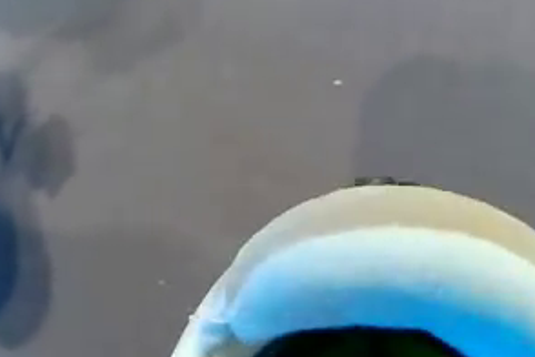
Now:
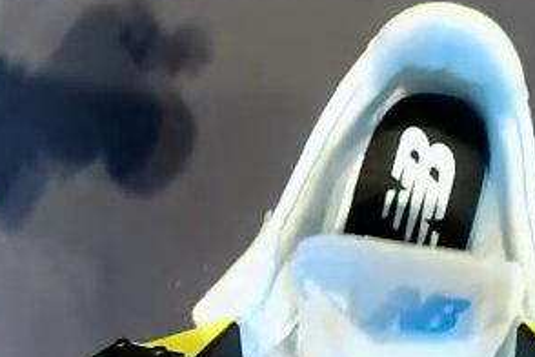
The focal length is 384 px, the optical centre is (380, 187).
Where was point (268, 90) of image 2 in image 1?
[139, 230]
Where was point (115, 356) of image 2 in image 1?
on the gripper
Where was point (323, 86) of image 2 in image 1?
[211, 231]
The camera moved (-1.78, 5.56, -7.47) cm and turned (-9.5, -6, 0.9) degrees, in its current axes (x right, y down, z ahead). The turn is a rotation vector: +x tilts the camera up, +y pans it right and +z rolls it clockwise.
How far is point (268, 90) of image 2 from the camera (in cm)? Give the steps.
Match in image 1: (139, 230)
Lens distortion: too large to triangulate
Depth by eye ≈ 22.5 cm
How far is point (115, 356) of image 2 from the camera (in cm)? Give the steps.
Match in image 1: it moves with the camera, so can't triangulate
Depth by eye ≈ 6.3 cm
